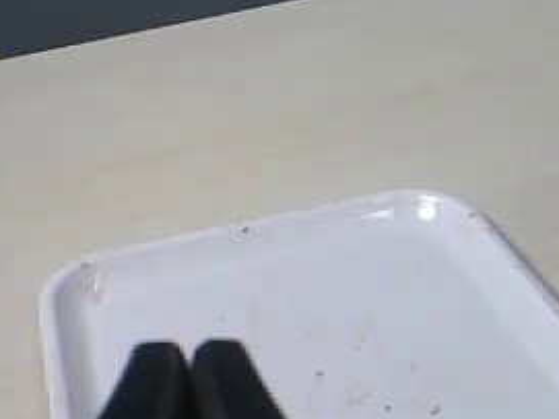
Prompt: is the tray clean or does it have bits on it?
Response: it's a bit dirty, with small dark specks and faint smudges on it.

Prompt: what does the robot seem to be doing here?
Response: the gripper seems to be hovering over the tray, but it's not clear what the exact task is.

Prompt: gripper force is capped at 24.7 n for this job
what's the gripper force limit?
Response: 24.7 n

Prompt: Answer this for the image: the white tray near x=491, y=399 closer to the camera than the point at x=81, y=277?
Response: yes

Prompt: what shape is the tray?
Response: rectangular with rounded corners

